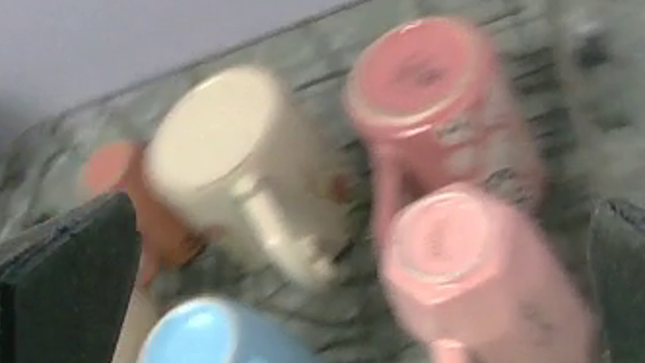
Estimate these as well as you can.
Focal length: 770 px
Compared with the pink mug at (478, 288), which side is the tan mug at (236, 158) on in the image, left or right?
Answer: left
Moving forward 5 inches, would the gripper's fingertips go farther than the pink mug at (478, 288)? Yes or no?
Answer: yes
